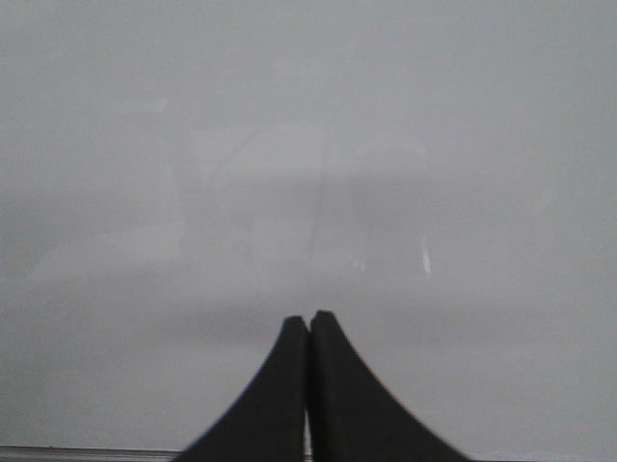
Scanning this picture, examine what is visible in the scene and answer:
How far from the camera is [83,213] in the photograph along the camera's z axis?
26.8cm

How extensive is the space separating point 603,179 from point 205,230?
0.217 metres

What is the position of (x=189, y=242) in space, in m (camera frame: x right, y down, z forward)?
(-0.070, 0.012, 0.269)

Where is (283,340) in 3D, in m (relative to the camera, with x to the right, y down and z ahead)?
(-0.006, 0.025, 0.100)

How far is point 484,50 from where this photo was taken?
243mm

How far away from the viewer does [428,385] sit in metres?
0.297

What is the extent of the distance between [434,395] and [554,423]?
8.2 centimetres

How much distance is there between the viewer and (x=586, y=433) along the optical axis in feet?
1.023

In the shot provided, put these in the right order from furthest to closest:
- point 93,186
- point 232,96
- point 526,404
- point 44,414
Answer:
1. point 44,414
2. point 526,404
3. point 93,186
4. point 232,96

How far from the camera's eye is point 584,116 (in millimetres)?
249

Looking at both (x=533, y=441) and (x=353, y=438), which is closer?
(x=353, y=438)

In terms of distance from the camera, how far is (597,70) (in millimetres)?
245

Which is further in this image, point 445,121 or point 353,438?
point 445,121

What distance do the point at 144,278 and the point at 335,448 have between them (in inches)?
9.37

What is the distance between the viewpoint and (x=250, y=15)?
0.748ft

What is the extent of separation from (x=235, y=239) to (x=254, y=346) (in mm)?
73

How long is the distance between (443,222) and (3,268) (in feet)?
0.873

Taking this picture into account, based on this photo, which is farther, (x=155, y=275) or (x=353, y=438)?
(x=155, y=275)

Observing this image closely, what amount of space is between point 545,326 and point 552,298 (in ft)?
0.061

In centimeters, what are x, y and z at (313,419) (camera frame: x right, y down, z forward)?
(0.0, 3.9, 9.2)

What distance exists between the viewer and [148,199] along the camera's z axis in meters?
0.260

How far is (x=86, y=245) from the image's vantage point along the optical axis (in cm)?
28.0

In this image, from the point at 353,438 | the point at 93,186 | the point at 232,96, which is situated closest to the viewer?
the point at 353,438
